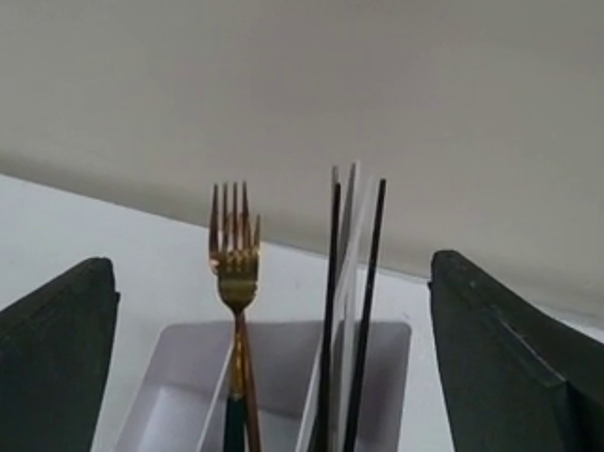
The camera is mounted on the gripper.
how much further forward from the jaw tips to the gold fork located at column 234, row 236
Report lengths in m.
0.174 meters

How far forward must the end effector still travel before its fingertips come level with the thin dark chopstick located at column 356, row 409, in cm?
8.7 centimeters

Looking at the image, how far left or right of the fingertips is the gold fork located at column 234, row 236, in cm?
3.2 centimeters to the left

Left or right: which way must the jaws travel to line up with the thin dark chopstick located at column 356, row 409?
right

